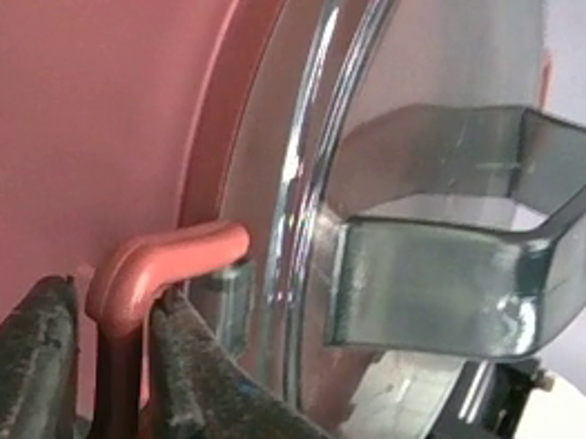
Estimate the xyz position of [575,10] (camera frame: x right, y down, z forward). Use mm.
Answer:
(195, -149, 718)

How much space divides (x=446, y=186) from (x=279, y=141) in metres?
0.07

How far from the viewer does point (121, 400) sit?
0.13m

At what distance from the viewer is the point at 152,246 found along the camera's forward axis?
5.52 inches

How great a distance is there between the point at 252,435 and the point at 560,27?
687mm

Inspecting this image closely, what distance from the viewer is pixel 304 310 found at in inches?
6.87

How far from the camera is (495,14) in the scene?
22.3cm

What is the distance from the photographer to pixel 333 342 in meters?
0.19

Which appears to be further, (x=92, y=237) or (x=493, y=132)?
(x=493, y=132)

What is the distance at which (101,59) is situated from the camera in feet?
0.56

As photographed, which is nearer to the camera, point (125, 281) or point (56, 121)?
point (125, 281)

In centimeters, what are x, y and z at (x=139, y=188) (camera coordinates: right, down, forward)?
(-2.7, -0.5, 16.6)

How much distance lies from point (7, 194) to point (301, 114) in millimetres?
60

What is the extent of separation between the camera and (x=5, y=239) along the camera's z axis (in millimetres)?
181

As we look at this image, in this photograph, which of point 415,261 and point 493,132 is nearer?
point 415,261

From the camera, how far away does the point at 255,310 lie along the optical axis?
166mm

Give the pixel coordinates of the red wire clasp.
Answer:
[159,286]
